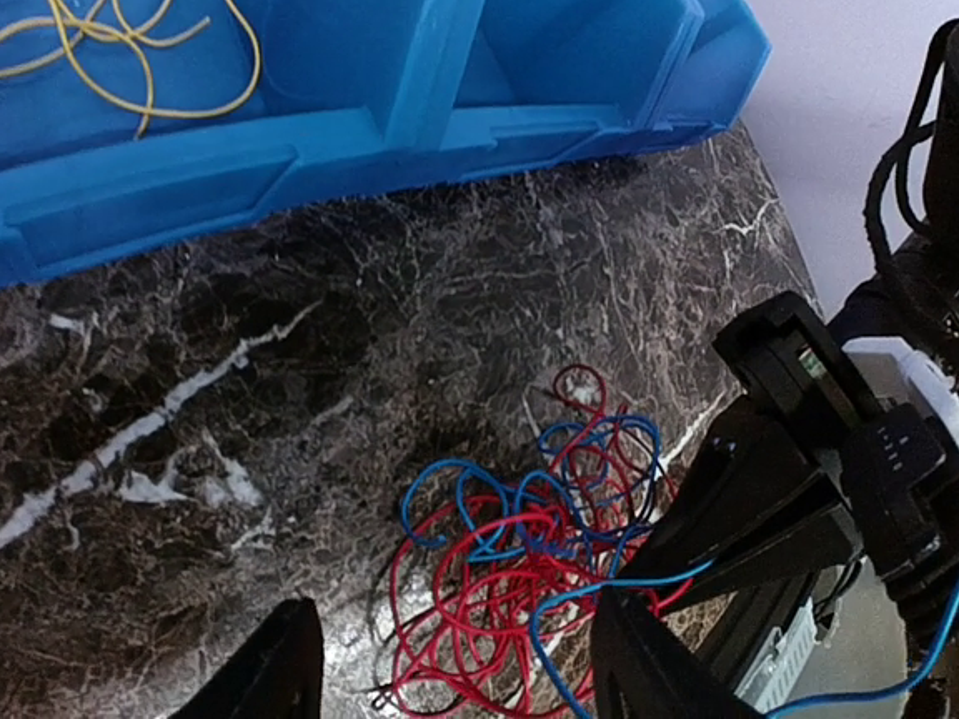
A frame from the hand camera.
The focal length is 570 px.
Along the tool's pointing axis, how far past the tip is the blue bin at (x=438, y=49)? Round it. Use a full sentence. Along the gripper's pointing direction, the blue bin at (x=438, y=49) lies ahead of the fingertips by 10 cm.
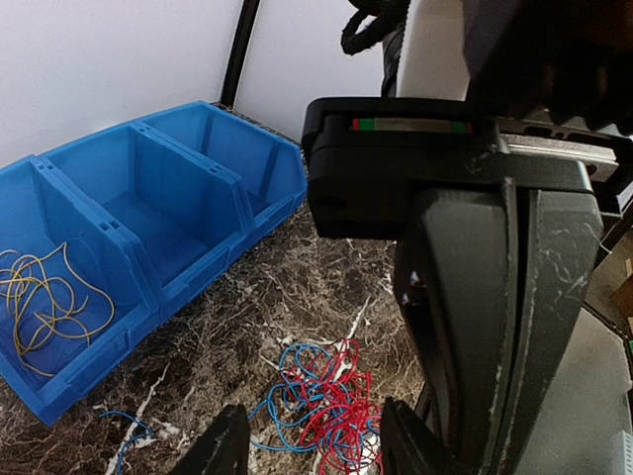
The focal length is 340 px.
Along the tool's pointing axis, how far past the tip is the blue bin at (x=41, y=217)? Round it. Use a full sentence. Along the gripper's pointing direction, the blue bin at (x=41, y=217) lies ahead of the fingertips by 25 cm.
